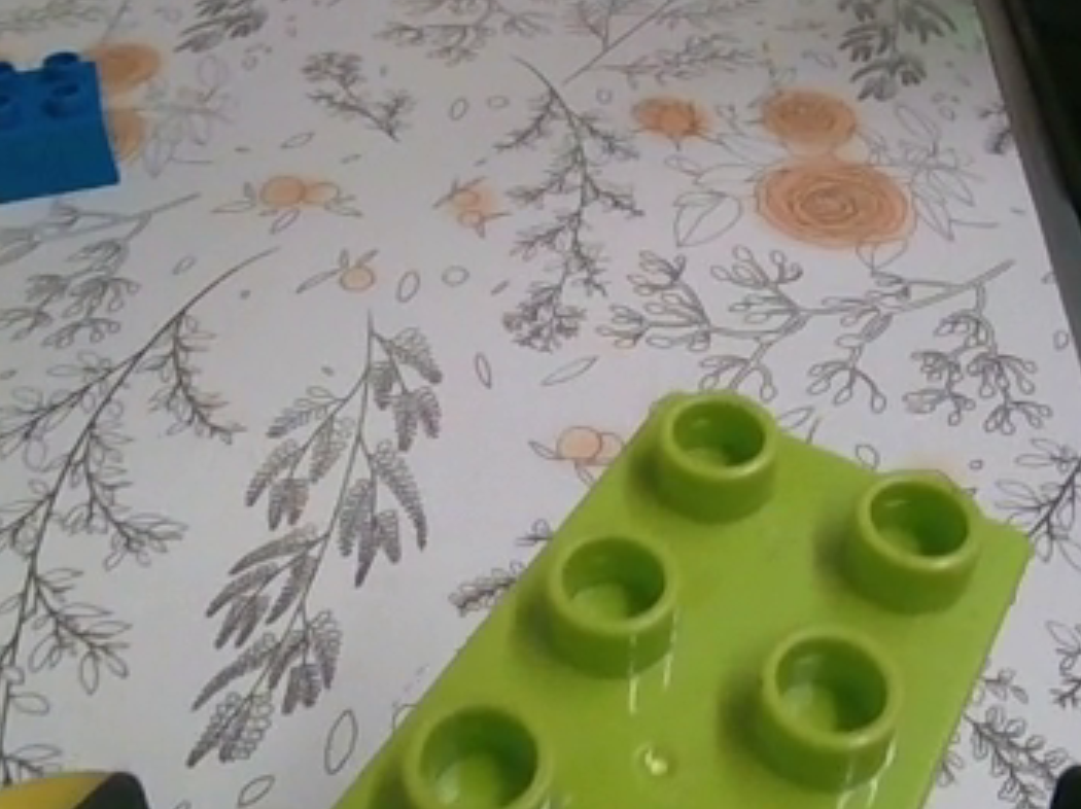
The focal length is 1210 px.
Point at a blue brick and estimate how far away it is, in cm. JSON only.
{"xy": [41, 137], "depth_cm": 29.3}
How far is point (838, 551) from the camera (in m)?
0.090
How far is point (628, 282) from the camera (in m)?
0.282
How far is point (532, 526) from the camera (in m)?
0.228
